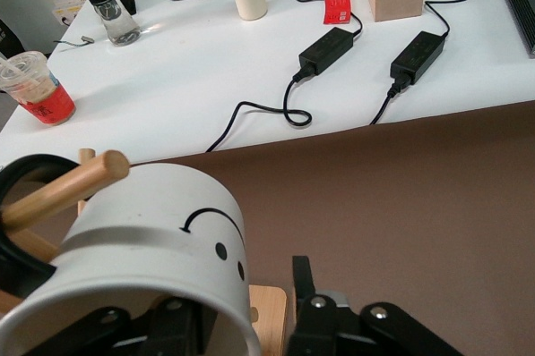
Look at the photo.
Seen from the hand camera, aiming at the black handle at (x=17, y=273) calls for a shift up.
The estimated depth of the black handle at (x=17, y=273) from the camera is 11 cm.
